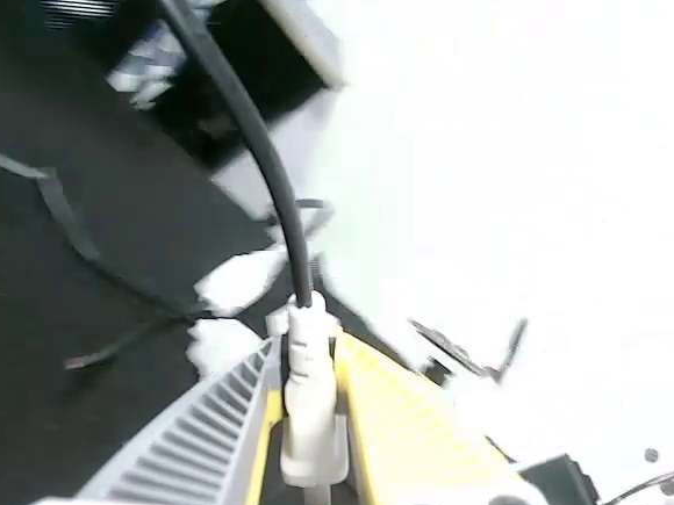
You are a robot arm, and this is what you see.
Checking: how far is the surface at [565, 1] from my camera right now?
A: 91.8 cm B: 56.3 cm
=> A
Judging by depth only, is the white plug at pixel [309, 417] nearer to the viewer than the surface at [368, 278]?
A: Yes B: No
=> A
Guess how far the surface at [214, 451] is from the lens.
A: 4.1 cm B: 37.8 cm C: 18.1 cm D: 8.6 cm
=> D
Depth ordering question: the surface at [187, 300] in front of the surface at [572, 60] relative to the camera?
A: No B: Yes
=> B
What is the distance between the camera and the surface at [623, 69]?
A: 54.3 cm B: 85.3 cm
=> B
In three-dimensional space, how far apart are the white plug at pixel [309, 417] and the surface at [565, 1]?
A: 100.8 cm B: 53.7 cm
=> A
